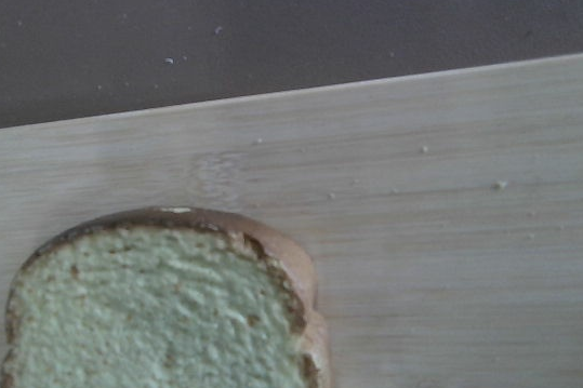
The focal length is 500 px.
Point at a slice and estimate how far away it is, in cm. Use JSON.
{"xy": [160, 323], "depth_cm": 13.5}
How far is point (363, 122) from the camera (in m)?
0.157
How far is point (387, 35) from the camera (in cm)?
16.7
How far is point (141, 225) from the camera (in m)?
0.136
